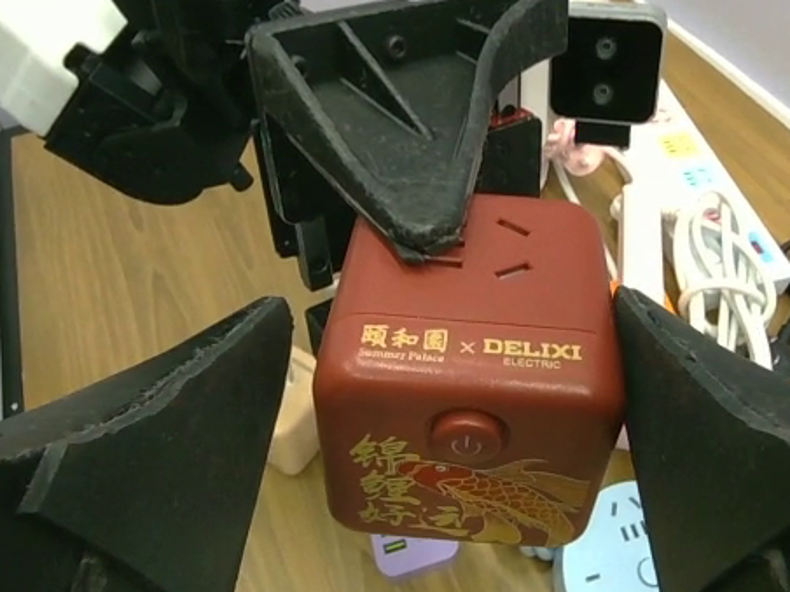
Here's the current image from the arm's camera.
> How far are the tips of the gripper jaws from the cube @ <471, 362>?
approx 3.2 cm
